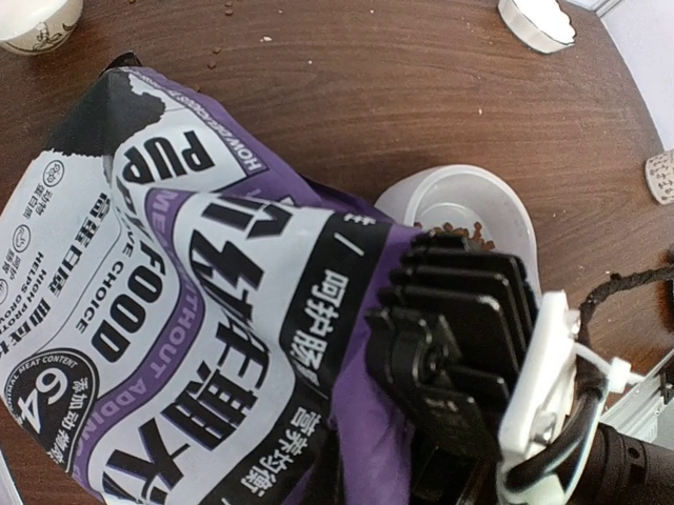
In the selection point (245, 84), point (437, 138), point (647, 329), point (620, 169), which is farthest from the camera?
point (620, 169)

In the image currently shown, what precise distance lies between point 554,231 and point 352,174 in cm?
25.0

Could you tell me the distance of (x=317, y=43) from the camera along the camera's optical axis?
1.081ft

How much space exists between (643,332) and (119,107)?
64.7 centimetres

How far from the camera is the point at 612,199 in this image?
16.21 inches

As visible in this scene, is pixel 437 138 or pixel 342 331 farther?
pixel 437 138

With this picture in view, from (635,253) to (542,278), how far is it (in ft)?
0.743

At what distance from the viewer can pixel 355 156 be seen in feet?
1.048

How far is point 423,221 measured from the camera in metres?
0.315

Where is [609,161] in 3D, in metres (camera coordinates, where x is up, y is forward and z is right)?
(0.156, 0.424, 0.402)

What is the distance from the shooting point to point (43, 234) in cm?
14.6

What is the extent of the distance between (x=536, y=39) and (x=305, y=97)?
36.3 centimetres

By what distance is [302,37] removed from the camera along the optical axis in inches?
12.86

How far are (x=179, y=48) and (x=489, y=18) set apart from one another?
423 mm

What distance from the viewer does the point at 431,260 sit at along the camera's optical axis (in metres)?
0.065

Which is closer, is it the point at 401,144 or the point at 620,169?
the point at 401,144

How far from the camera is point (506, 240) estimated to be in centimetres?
31.6

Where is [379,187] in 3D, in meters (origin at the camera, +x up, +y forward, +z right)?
(0.070, 0.321, 0.031)

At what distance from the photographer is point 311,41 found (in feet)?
1.077

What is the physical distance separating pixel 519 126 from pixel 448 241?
40.2 centimetres

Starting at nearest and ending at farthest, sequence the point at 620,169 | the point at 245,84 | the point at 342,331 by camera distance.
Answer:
the point at 342,331 → the point at 245,84 → the point at 620,169

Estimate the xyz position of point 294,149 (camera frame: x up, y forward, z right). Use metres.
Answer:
(0.103, 0.306, -0.047)

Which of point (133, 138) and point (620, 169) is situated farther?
point (620, 169)
